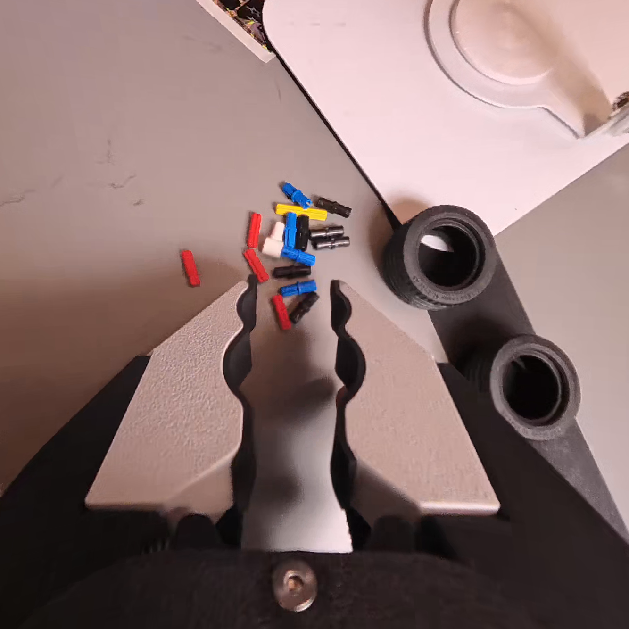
Depth of the black pin near column 304, row 307 from the viewer?
=> 16.4 cm, roughly.
Depth of the spot at column 534, row 473 from the viewer?
=> 7.0 cm, roughly.
Depth of the spot at column 206, row 72 from the viewer?
=> 18.3 cm, roughly.
